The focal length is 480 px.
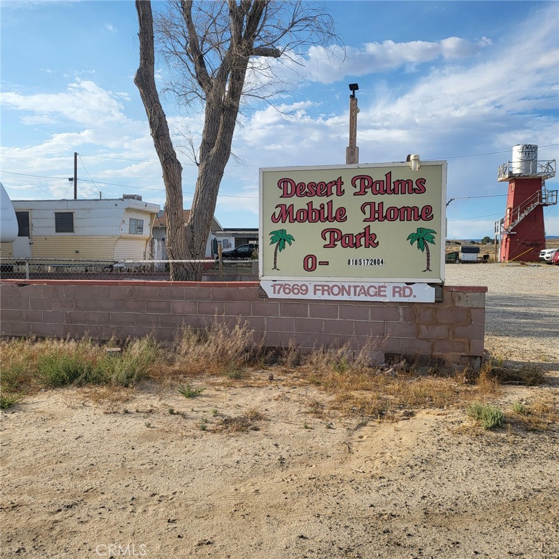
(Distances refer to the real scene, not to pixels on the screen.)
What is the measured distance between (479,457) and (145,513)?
2645mm

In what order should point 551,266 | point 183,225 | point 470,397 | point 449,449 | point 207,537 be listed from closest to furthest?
point 207,537
point 449,449
point 470,397
point 183,225
point 551,266

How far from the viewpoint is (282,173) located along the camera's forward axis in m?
7.11

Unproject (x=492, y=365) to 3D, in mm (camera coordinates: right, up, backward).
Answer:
(2931, -1186, -6621)

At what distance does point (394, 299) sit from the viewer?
667 centimetres

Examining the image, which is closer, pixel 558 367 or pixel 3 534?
pixel 3 534

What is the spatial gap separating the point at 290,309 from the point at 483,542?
4540 mm

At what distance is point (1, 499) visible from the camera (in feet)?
11.1

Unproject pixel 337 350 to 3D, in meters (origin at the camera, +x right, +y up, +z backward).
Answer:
(0.84, -1.02, -6.88)

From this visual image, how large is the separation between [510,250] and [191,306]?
4371 cm

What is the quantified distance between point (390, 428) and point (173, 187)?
7701mm

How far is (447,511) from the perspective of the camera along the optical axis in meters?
3.19

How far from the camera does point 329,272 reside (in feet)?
22.8

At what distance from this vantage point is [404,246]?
22.0 feet

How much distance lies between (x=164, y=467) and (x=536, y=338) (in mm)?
7615

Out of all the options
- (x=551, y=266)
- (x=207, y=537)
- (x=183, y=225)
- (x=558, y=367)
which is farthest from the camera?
(x=551, y=266)

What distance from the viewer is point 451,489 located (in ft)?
11.4

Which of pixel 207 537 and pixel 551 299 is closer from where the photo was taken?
pixel 207 537

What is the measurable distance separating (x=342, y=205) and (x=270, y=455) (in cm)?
395

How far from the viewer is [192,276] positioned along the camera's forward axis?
1048cm

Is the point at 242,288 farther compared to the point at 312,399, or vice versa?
the point at 242,288

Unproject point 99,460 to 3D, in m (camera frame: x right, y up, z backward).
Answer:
(-1.49, -1.49, -3.97)

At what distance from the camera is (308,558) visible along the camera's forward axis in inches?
107
